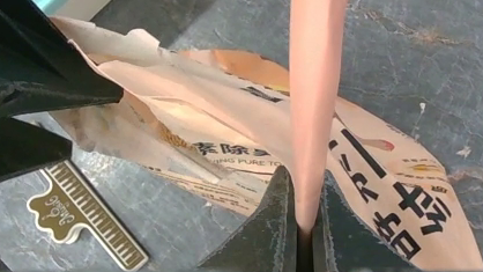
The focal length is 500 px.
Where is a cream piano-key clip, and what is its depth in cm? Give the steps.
Pixel: (68, 207)
Opposite edges: (62, 242), (106, 206)
Span in the image = sqrt((106 - 62)^2 + (242 - 206)^2) = 57 px
Physical span: about 4.2 cm
Depth = focal length * physical span / span in the image = 500 * 4.2 / 57 = 36.8 cm
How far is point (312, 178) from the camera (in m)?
0.10
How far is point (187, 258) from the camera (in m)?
0.40
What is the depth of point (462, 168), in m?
0.39
